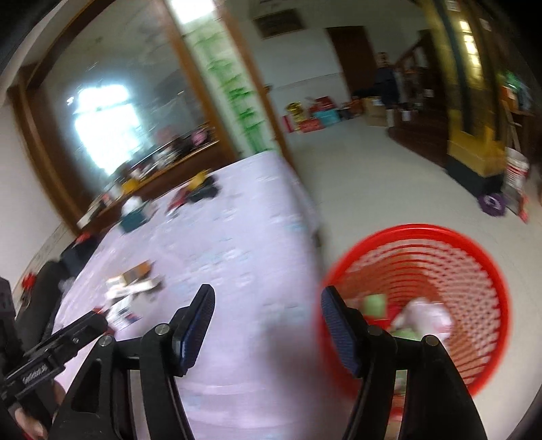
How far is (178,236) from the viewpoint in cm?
48.6

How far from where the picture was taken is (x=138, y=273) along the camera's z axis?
1.183 feet

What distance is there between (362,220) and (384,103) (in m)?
2.004

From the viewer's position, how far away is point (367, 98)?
2.540 metres

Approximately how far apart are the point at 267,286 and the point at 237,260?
87 mm

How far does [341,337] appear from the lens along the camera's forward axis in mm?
79

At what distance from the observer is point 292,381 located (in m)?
0.158

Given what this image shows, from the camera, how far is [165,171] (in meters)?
0.926

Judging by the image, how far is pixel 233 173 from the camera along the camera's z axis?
678 millimetres

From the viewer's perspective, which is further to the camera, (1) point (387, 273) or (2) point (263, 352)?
(1) point (387, 273)

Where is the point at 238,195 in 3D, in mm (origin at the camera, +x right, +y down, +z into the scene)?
(-73, -97, 519)

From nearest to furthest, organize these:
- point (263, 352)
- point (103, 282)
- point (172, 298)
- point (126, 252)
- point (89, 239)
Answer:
point (263, 352) → point (172, 298) → point (103, 282) → point (126, 252) → point (89, 239)

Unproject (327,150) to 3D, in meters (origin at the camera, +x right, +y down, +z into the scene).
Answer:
(0.816, -1.134, 2.568)

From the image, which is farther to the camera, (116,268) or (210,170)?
(210,170)

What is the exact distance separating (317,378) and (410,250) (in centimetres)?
18.4

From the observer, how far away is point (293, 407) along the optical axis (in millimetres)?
137

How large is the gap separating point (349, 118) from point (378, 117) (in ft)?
3.330

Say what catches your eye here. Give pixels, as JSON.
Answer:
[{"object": "red mesh basket", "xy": [474, 271]}]
